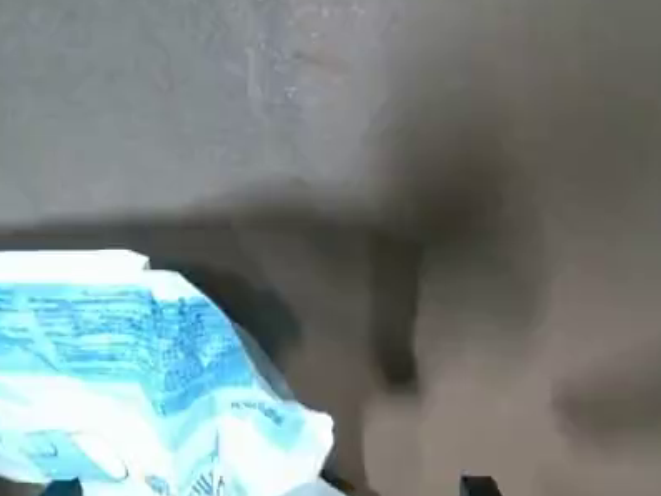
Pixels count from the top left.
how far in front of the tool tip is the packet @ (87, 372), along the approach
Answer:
1.5 inches
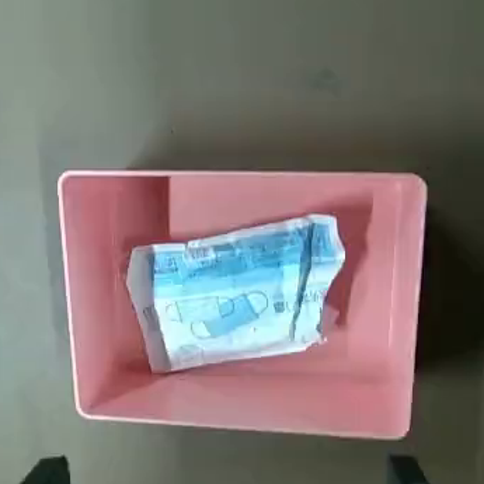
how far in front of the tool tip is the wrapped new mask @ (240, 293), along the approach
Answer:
16.3 inches
